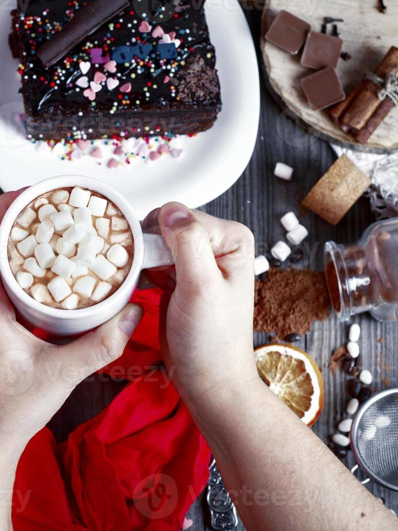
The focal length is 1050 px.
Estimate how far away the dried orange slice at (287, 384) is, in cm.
73.8
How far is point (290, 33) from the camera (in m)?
0.752
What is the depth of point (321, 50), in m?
0.747
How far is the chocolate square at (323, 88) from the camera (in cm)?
74.3
